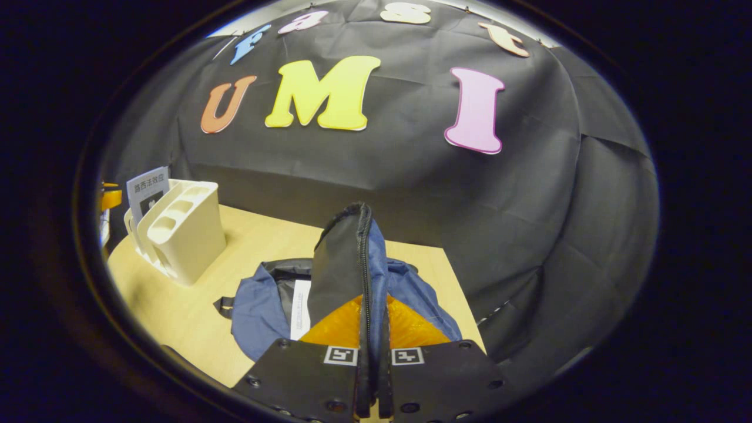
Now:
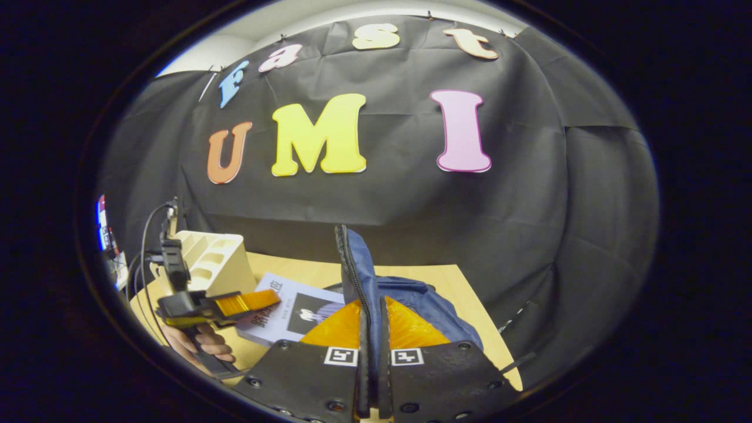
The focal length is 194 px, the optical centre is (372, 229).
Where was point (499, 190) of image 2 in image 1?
[501, 179]
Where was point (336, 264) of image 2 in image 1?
[315, 228]
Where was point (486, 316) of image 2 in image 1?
[467, 309]
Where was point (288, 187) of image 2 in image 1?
[279, 139]
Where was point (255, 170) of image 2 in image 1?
[248, 120]
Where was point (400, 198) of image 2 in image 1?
[396, 165]
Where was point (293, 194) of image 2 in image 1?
[282, 146]
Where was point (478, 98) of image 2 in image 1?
[500, 84]
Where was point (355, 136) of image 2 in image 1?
[361, 95]
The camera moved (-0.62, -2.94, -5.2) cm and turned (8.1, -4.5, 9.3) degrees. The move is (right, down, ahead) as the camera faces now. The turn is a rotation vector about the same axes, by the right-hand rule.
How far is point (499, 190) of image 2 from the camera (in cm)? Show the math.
Match in image 1: (501, 179)
Lens distortion: too large to triangulate
Estimated depth ~ 48.3 cm
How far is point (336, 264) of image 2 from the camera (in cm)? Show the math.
Match in image 1: (315, 228)
Lens distortion: small
With the camera's turn undone = (315, 228) rotated by (-8.1, 4.5, -9.3) degrees = (333, 263)
Shift in x = 333 - 336 = -3 px, too small to triangulate
Estimated depth ~ 67.5 cm
